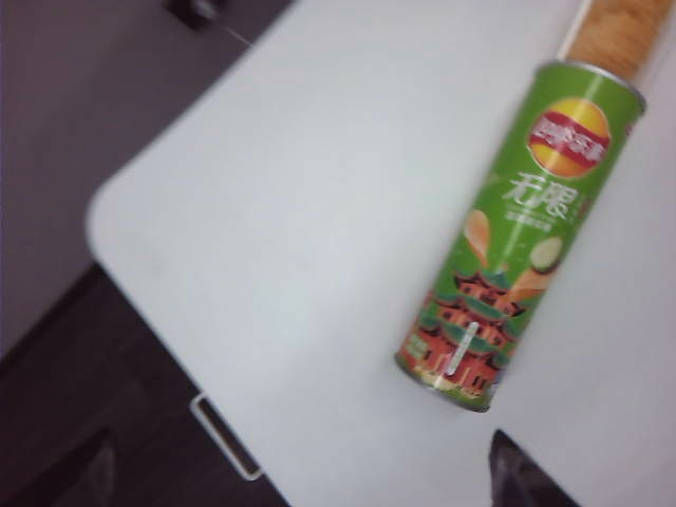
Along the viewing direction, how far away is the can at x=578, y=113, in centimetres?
Depth: 26.7 centimetres.
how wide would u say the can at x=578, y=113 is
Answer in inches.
roughly 2.4 inches
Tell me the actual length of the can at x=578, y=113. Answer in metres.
Approximately 0.204 metres.
